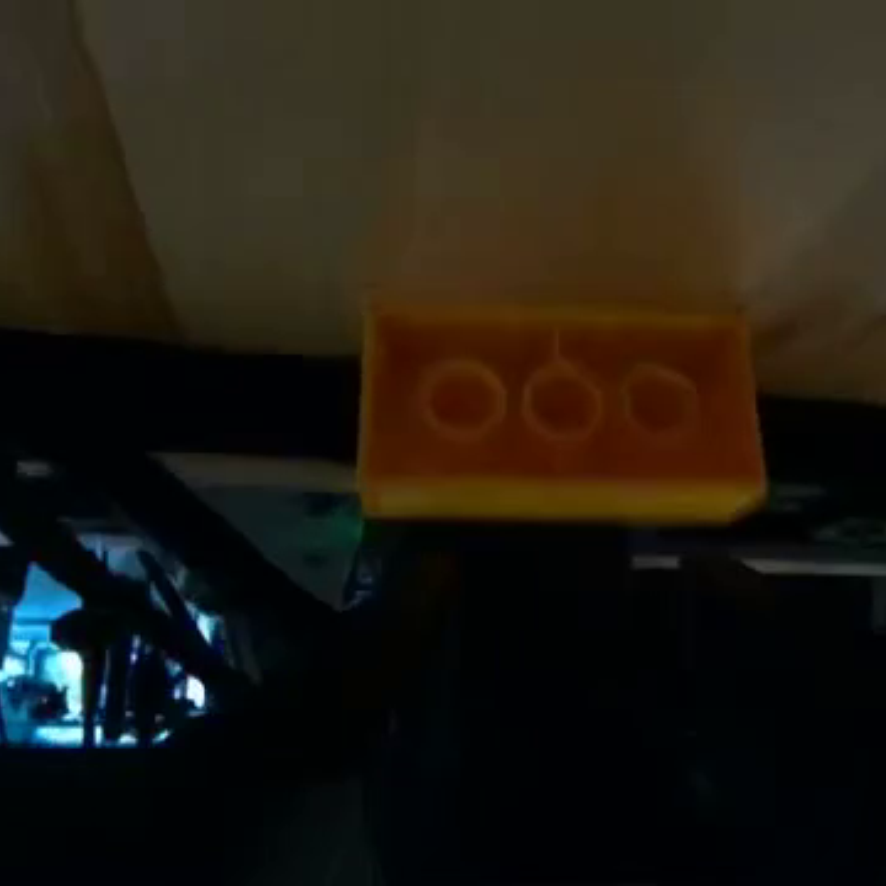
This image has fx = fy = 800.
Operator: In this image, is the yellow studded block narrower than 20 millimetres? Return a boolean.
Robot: false
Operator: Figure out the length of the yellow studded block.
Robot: 62 millimetres
